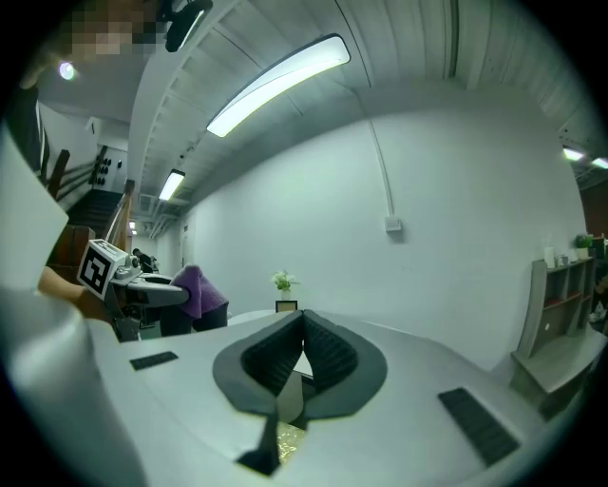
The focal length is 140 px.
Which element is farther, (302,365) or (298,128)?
(298,128)

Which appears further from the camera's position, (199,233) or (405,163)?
(199,233)

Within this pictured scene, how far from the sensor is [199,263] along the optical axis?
2.116 meters

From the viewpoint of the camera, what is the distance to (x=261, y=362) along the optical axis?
63mm

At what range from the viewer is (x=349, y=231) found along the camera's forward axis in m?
0.895

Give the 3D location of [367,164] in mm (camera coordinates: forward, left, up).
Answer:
(839, -414, 520)

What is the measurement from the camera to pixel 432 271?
24.95 inches

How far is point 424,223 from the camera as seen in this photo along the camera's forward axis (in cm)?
67.0

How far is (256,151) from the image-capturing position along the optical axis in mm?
1423

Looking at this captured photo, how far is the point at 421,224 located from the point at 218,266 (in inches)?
84.25

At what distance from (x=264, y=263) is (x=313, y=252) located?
0.511 m

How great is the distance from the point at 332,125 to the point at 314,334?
1.361m

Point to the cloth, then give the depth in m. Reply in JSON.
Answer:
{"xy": [199, 289], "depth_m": 0.206}

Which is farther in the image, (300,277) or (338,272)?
(300,277)

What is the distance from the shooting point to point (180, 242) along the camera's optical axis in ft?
9.144

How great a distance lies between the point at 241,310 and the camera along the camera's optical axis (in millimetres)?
1438

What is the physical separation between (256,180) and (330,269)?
1148 millimetres

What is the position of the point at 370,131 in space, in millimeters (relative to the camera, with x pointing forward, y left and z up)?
(821, -466, 789)
